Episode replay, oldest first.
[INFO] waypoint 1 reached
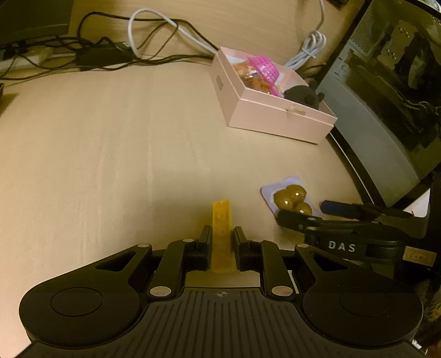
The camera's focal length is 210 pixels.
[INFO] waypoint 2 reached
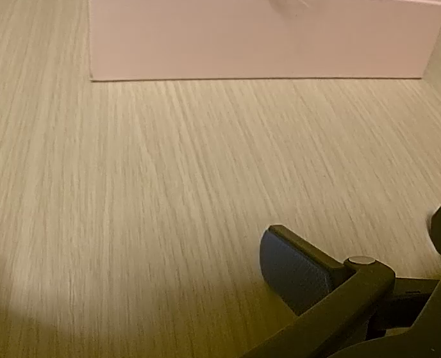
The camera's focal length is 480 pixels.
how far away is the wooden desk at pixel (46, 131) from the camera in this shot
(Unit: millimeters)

~198 millimetres.

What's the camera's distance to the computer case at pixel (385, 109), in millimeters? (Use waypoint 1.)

~277 millimetres.

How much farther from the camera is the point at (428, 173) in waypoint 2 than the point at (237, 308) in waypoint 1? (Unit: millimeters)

166 millimetres.

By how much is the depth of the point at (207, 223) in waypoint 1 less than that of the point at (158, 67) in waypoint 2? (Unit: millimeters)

40 millimetres.

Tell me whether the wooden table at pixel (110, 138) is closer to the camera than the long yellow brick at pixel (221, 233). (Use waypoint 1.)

No.

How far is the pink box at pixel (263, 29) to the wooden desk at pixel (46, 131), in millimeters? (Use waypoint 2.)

~114 millimetres.

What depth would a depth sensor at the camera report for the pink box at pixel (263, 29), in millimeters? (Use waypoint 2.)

~227 millimetres.

